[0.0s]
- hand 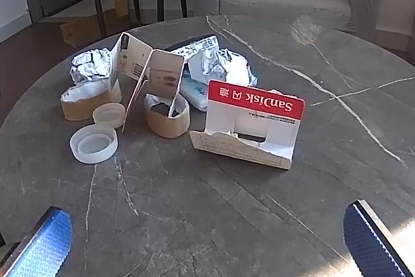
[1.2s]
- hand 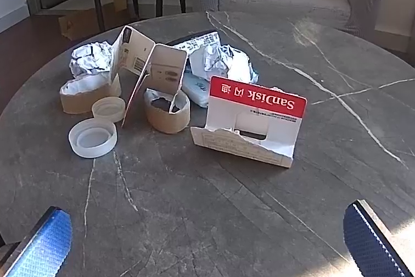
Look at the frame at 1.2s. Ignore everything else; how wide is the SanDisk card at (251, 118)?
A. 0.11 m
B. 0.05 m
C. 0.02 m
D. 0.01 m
B
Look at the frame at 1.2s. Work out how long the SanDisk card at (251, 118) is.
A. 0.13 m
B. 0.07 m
B
